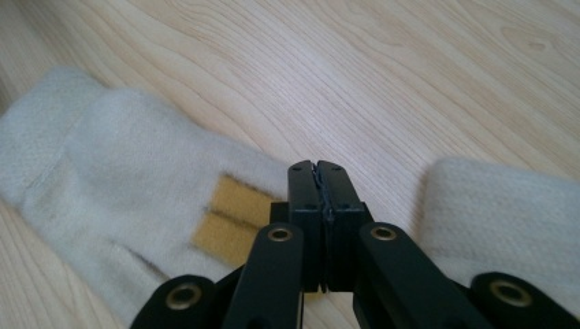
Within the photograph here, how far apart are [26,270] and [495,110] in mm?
270

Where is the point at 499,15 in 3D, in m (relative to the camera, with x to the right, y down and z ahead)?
(0.142, -0.100, 0.199)

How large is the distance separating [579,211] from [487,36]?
11.8cm

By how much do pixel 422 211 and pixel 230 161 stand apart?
0.105m

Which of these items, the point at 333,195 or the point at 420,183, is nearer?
the point at 333,195

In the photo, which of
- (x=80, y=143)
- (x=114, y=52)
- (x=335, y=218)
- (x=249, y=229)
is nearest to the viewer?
(x=335, y=218)

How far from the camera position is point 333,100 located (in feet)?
0.589

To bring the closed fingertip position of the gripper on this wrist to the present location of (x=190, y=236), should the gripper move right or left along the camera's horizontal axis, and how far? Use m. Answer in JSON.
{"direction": "left", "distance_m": 0.059}

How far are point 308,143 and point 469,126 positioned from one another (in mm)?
94

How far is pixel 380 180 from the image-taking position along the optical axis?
0.161 m

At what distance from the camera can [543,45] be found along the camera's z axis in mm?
189

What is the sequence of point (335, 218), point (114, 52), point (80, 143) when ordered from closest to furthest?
point (335, 218), point (80, 143), point (114, 52)

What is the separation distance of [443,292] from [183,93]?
175 mm

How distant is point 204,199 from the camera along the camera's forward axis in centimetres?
15.7

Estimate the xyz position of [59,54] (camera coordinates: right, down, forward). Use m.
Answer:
(-0.156, -0.075, 0.201)

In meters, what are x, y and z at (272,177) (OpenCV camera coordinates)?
(-0.009, 0.007, 0.160)

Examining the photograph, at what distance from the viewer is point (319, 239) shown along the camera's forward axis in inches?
3.02

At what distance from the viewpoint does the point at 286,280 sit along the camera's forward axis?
5.5cm

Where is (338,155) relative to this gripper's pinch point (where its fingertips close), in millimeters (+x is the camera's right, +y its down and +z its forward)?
(19, -11, 54)

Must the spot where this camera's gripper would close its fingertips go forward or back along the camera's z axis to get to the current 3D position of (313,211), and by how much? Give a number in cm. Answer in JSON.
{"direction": "back", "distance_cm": 3.6}

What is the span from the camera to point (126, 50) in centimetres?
20.0

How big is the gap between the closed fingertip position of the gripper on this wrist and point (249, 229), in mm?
47

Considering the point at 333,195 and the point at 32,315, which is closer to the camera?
the point at 333,195

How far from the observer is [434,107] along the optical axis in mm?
176

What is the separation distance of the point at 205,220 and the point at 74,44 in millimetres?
161

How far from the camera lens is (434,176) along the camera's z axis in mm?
161
